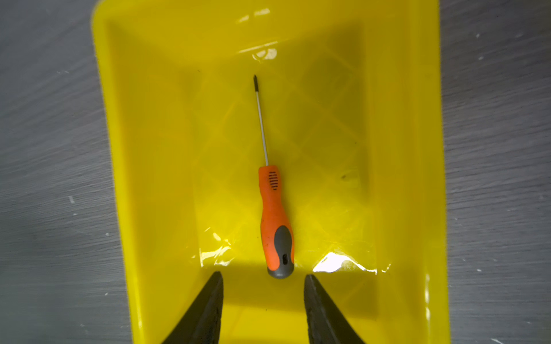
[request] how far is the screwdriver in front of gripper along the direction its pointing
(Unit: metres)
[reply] 0.052m.
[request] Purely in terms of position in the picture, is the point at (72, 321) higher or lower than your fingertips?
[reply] Lower.
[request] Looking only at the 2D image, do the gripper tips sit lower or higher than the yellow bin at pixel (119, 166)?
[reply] Lower.
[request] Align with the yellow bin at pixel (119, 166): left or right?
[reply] Left.
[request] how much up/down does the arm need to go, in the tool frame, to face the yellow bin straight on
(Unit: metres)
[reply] Up: 0.037m.
